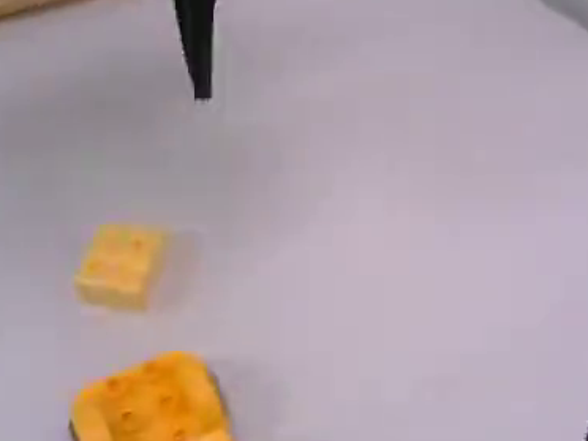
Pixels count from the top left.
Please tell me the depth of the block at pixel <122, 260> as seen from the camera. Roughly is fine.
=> roughly 12in
